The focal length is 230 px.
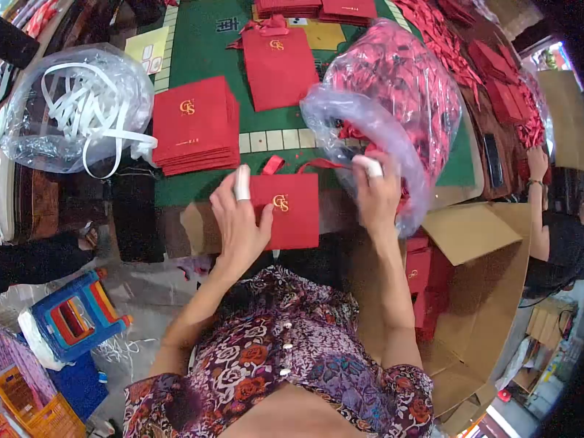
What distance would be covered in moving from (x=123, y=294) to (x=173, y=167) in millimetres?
870

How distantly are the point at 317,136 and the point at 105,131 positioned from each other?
13.71 inches

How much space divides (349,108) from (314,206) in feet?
0.61

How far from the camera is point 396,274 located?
1.184 feet

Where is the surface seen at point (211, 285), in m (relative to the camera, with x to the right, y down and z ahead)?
(-0.126, 0.107, 0.333)

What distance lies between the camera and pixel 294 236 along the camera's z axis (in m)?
0.41

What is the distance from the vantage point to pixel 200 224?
0.41 meters

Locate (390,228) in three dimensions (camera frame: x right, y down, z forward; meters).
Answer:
(0.161, 0.016, 0.342)

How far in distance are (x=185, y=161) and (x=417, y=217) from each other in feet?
1.47

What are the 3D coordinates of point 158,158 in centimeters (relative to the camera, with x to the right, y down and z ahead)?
(-22.7, -10.6, 32.9)

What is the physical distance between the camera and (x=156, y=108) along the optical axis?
0.32 m

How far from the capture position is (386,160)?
325 mm

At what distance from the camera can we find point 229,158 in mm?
365

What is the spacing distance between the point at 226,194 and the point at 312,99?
0.788 feet

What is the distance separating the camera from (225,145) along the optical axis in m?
0.34

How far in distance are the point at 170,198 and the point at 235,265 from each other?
19.3 centimetres

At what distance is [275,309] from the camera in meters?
0.37

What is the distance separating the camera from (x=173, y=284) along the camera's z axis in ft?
2.84
